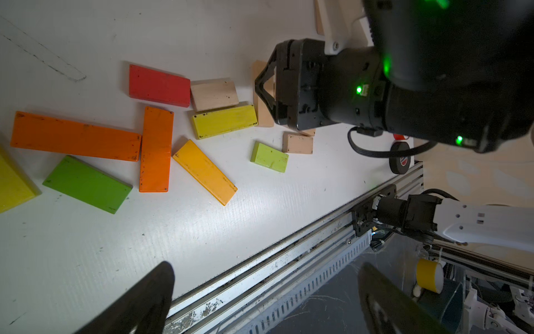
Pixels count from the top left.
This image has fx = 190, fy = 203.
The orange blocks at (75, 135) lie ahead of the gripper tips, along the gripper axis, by 105 mm.
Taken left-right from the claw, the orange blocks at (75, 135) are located 178 mm left.
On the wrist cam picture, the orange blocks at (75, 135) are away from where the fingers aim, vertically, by 34 mm up.
